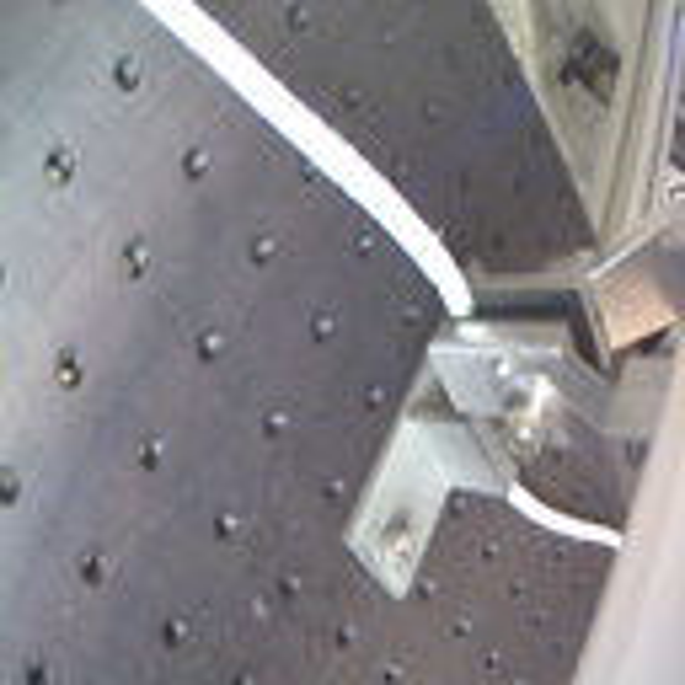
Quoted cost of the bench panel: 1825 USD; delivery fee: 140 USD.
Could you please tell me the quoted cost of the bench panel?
The quoted cost of the bench panel is 1825 USD.
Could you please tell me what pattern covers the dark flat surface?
Regularly spaced small holes
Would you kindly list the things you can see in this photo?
I can see a dark surface with holes, white cable, a metal bracket, screws and some other metal parts.
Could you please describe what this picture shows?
It shows a close-up, slightly blurry view of a white cable running to a silver metal bracket on a dark surface dotted with holes.
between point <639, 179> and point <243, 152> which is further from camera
point <639, 179>
